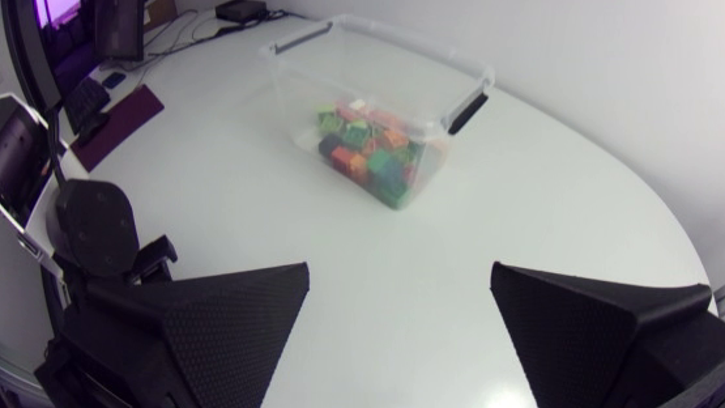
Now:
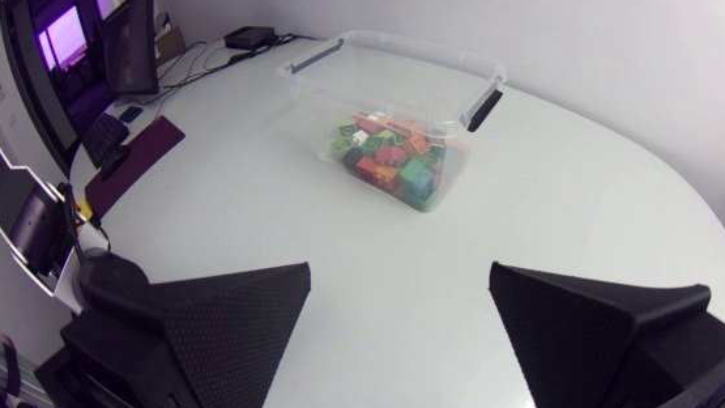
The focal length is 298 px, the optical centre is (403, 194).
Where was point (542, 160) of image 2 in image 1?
[521, 166]
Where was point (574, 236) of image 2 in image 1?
[545, 247]
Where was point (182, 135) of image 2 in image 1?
[161, 106]
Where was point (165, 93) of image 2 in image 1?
[149, 61]
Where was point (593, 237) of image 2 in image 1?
[565, 250]
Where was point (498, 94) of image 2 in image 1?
[483, 98]
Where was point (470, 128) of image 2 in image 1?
[451, 131]
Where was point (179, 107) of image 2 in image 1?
[162, 77]
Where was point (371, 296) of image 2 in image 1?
[335, 290]
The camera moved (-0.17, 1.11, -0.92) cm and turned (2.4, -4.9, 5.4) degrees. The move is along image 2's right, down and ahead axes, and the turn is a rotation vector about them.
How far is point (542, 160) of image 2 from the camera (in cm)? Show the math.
Match in image 1: (521, 166)
Lens distortion: too large to triangulate
Depth by eye ≈ 49.8 cm
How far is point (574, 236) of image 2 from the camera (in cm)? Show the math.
Match in image 1: (545, 247)
Lens distortion: too large to triangulate
Depth by eye ≈ 39.1 cm
